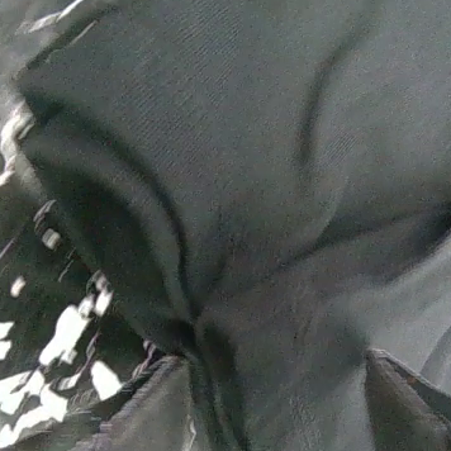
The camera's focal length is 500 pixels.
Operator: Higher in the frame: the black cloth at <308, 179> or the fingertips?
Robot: The black cloth at <308, 179>.
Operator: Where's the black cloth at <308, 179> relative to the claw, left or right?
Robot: Right.
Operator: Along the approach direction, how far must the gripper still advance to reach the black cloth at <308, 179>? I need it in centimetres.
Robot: ~4.6 cm.
